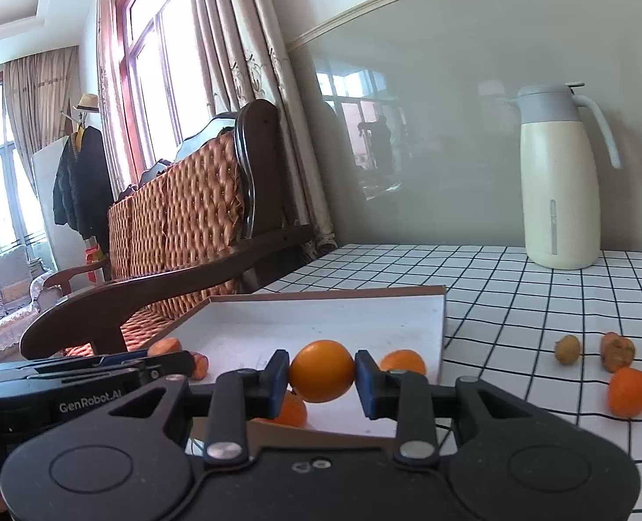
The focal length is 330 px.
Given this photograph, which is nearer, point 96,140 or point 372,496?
point 372,496

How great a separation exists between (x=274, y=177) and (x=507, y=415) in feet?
2.539

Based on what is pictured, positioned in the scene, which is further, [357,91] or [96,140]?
[96,140]

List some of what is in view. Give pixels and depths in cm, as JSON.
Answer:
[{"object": "small orange", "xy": [322, 371], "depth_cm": 12.4}, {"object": "brownish small fruit", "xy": [568, 350], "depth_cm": 21.4}, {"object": "wooden cushioned bench", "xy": [190, 228], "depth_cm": 91.0}, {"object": "cream thermos jug", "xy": [560, 180], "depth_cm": 35.6}, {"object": "checked tablecloth", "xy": [505, 298], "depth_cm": 36.5}]

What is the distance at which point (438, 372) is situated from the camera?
8.18 inches

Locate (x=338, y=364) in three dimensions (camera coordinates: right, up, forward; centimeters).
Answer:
(0.7, -4.1, 12.6)

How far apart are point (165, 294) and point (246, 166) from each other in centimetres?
36.4

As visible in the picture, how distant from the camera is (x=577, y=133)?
0.329 metres

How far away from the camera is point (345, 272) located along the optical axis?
1.980 feet

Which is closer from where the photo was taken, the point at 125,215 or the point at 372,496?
the point at 372,496

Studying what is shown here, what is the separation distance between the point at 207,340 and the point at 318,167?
1.796 feet

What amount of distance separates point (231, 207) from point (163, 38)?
53.30 inches

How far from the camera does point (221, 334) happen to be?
0.440 meters

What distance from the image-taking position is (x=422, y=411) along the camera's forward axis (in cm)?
6.9

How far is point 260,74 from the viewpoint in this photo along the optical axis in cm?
75.4

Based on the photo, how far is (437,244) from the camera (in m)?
0.672

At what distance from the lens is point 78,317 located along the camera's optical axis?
0.403 m

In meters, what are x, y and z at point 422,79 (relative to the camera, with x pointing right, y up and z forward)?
(0.204, 0.371, 0.570)
